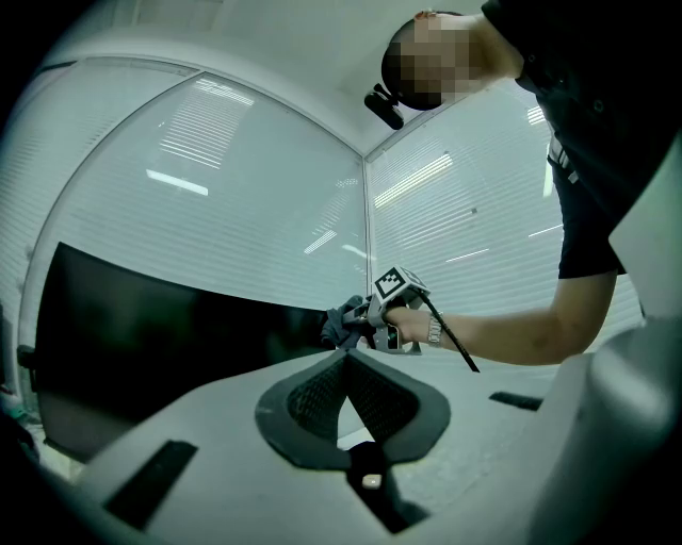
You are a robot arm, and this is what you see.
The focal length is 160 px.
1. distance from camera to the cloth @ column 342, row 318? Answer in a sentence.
The distance between the lens and the cloth @ column 342, row 318 is 38.2cm.
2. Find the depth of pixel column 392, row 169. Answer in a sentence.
In this image, the depth of pixel column 392, row 169 is roughly 84.0cm.
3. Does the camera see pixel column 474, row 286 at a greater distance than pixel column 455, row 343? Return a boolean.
True
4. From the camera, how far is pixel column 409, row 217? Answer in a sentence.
The distance between the lens and pixel column 409, row 217 is 68.8cm.
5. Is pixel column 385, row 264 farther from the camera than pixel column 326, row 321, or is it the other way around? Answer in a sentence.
Between pixel column 385, row 264 and pixel column 326, row 321, the more distant from the lens is pixel column 385, row 264.
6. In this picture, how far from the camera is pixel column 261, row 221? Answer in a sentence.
Pixel column 261, row 221 appears at a camera distance of 50.9cm.
